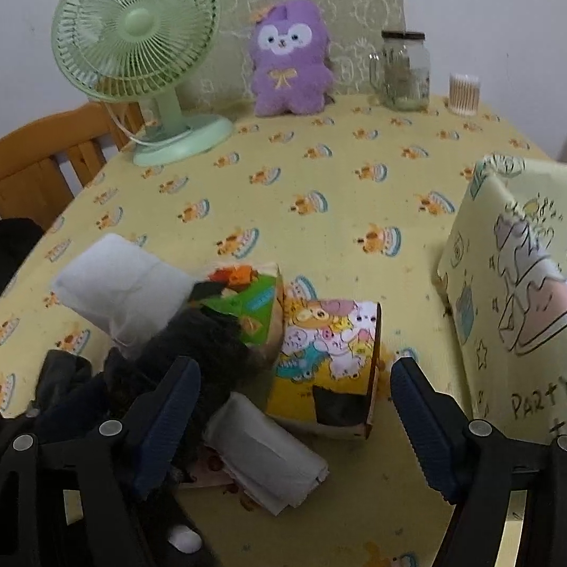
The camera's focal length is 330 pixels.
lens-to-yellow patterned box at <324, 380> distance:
5.7 in
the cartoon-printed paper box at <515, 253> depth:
3.9 in
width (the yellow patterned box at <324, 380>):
1.9 in
